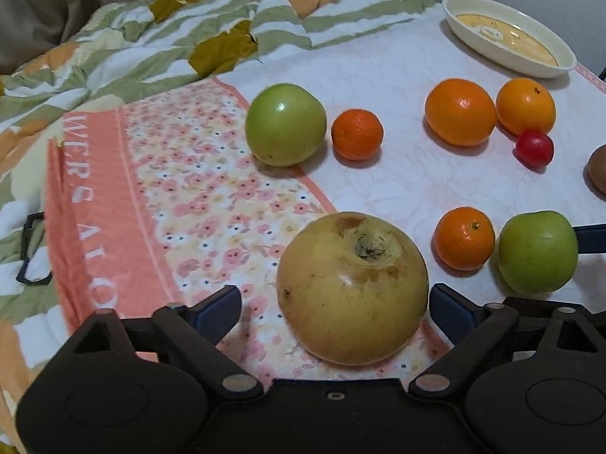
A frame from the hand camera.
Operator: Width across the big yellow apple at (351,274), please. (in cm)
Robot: Approximately 6.3 cm.
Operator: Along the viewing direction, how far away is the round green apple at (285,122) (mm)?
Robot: 193 mm or so.
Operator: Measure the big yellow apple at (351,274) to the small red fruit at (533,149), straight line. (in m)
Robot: ~0.201 m
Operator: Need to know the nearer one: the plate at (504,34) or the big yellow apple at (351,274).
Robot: The big yellow apple is nearer the lens.
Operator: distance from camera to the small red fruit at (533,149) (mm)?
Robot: About 226 mm from the camera.
